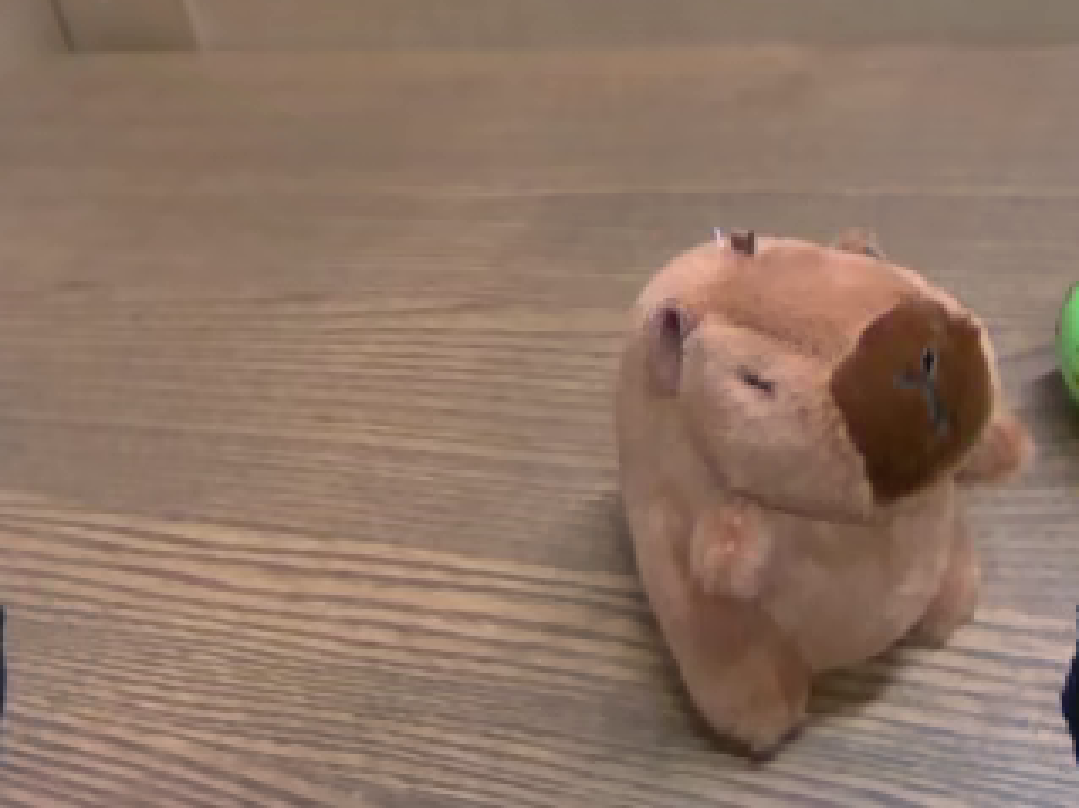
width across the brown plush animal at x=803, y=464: 3.5 in
